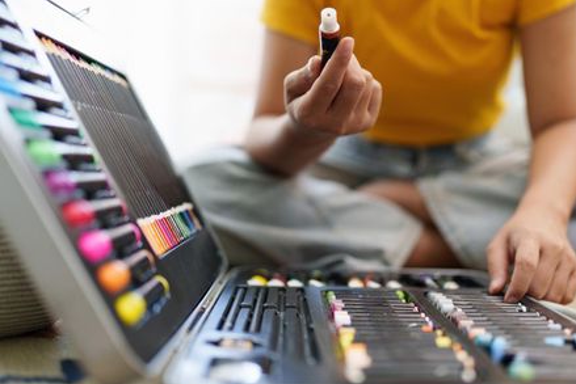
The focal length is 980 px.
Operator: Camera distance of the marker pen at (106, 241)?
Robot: 750 mm
